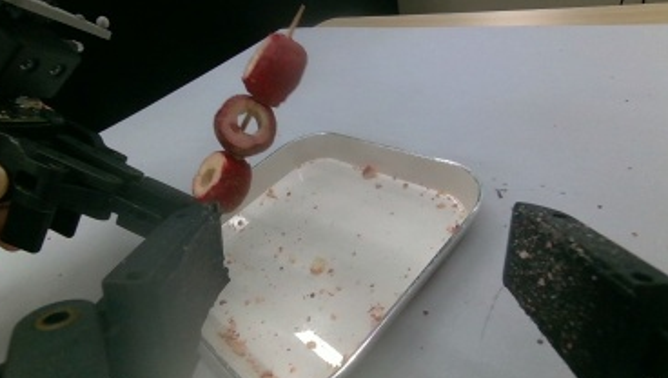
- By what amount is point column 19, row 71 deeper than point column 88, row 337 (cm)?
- 11.4 centimetres
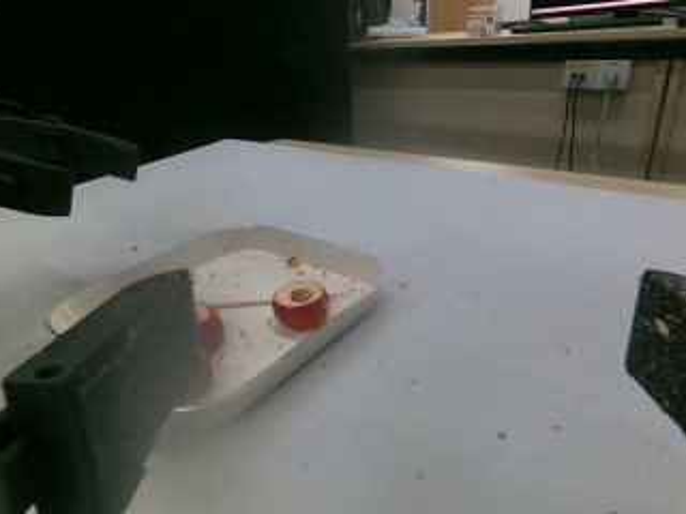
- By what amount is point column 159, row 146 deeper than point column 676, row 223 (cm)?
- 84.4 centimetres
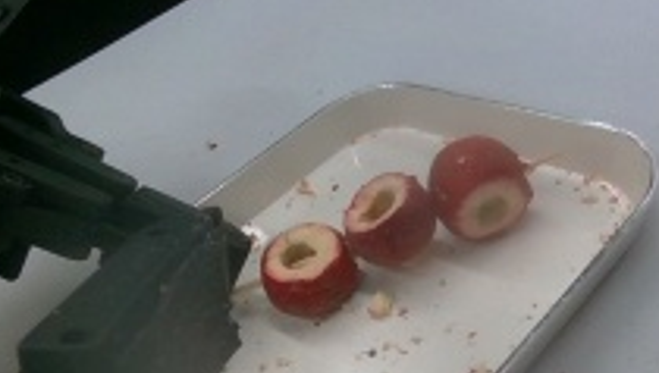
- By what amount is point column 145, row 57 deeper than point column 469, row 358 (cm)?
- 32.0 centimetres
